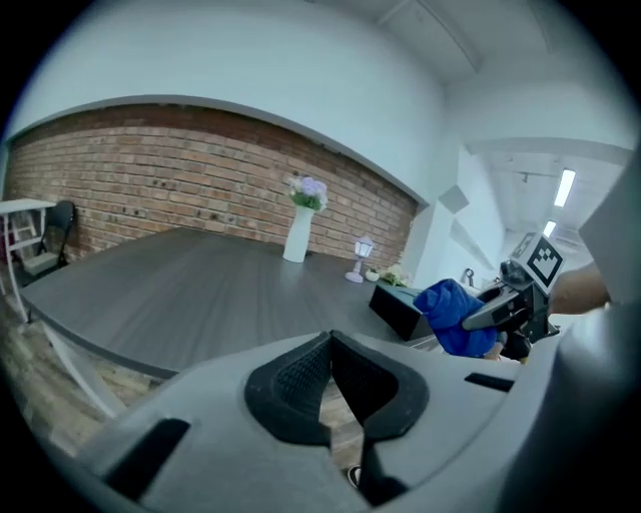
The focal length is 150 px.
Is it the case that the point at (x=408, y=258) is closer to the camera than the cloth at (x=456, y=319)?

nope

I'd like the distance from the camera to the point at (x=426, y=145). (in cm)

99.0

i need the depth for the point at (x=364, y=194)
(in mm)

1014

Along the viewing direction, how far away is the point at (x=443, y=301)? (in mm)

187

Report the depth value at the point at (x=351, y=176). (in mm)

940

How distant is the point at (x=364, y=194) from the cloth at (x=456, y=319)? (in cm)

100.1

